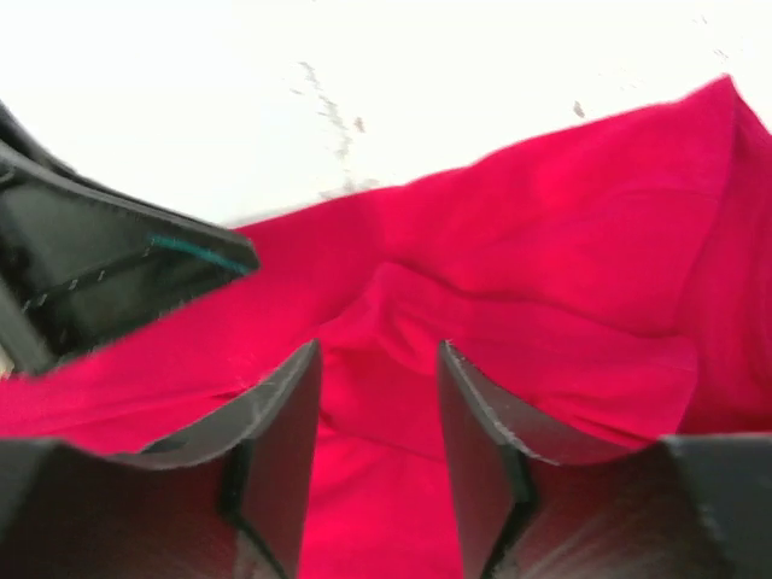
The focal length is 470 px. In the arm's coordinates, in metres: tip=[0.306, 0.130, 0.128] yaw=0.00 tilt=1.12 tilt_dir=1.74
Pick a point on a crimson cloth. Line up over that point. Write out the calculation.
Crimson cloth: at (594, 262)
Where the gripper would land: (450, 373)
Error right in the image ≈ 0.075 m
Error up in the image ≈ 0.049 m
Image right, in the arm's axes = (cos(yaw), sin(yaw)) = (cos(0.00), sin(0.00)) = (1.000, 0.000)
Image up, in the arm's axes = (-sin(yaw), cos(yaw)) = (0.000, 1.000)
Move = error right × image right + error up × image up = 0.075 × (1.000, 0.000) + 0.049 × (0.000, 1.000) = (0.075, 0.049) m
Goal = tip + move = (0.306, 0.130) + (0.075, 0.049) = (0.381, 0.179) m
Distance to move = √(0.075² + 0.049²) = 0.090 m
Lined up before moving (within 0.02 m)? 0.090 ≥ 0.02, so no
